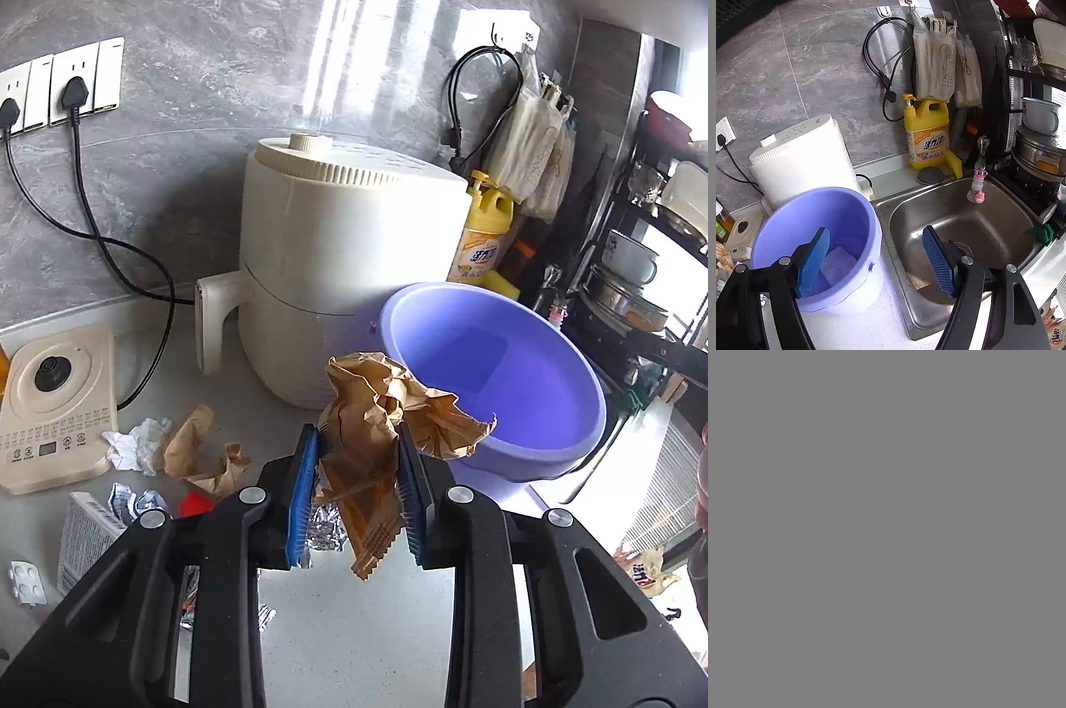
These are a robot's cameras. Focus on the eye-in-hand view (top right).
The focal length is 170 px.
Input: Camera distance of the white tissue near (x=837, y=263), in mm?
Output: 287 mm or so.
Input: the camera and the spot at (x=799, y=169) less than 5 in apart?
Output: no
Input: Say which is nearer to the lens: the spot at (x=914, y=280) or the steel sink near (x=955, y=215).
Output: Looks like the spot at (x=914, y=280).
